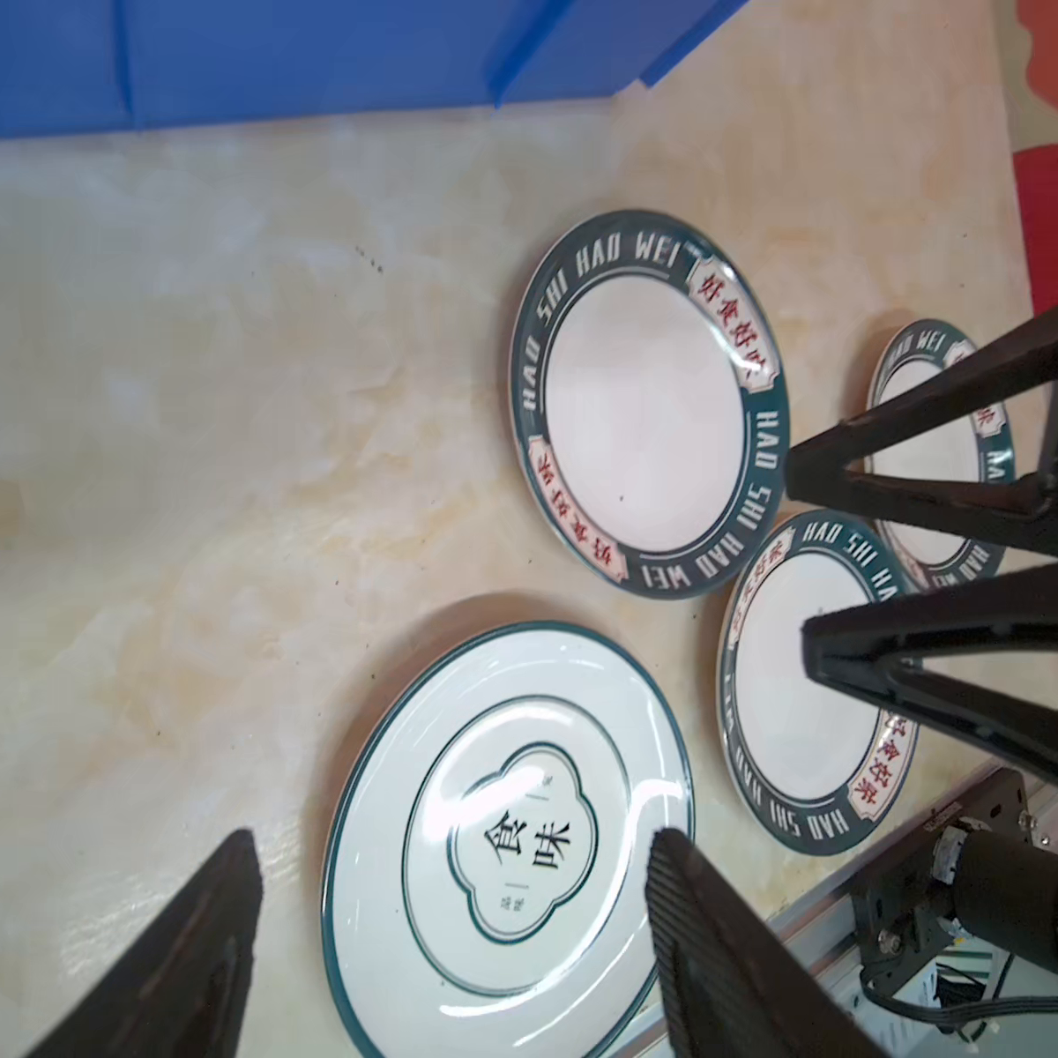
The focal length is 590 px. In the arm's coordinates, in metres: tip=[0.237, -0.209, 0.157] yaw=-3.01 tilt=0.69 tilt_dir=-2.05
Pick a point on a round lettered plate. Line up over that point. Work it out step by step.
Round lettered plate: pixel (649, 387)
Going straight down, the gripper lands at: (287, 692)
Gap right in the picture: about 0.182 m
Gap up in the picture: about 0.132 m
Picture right, in the arm's axes = (cos(yaw), sin(yaw)) = (cos(-3.01), sin(-3.01)) = (-0.991, -0.131)
Picture up, in the arm's axes = (-sin(yaw), cos(yaw)) = (0.131, -0.991)
Move = gap right * picture right + gap up * picture up = 0.182 * (-0.991, -0.131) + 0.132 * (0.131, -0.991) = (-0.163, -0.155) m
New position = tip + move = (0.237, -0.209) + (-0.163, -0.155) = (0.074, -0.364) m
Distance to move = sqrt((-0.163)^2 + (-0.155)^2) = 0.225 m
Lined up before moving (within 0.02 m)? 0.225 >= 0.02, so no
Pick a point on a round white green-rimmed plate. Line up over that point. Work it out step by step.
Round white green-rimmed plate: pixel (819, 751)
Going straight down, the gripper lands at: (287, 692)
Gap right in the picture: about 0.307 m
Gap up in the picture: about -0.059 m
Picture right, in the arm's axes = (cos(yaw), sin(yaw)) = (cos(-3.01), sin(-3.01)) = (-0.991, -0.131)
Picture up, in the arm's axes = (-sin(yaw), cos(yaw)) = (0.131, -0.991)
Move = gap right * picture right + gap up * picture up = 0.307 * (-0.991, -0.131) + (-0.059) * (0.131, -0.991) = (-0.312, 0.018) m
New position = tip + move = (0.237, -0.209) + (-0.312, 0.018) = (-0.075, -0.191) m
Distance to move = sqrt((-0.312)^2 + 0.018^2) = 0.313 m
Lined up before moving (within 0.02 m)? 0.313 >= 0.02, so no
